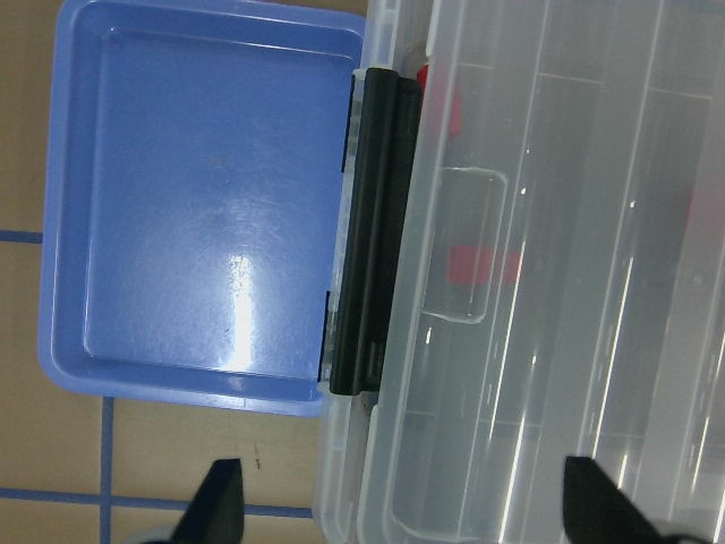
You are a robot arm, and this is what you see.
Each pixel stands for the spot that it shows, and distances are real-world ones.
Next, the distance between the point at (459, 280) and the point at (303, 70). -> Around 0.247m, point to point.
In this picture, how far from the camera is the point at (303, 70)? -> I'd estimate 0.443m.
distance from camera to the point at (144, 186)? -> I'd estimate 0.452m.
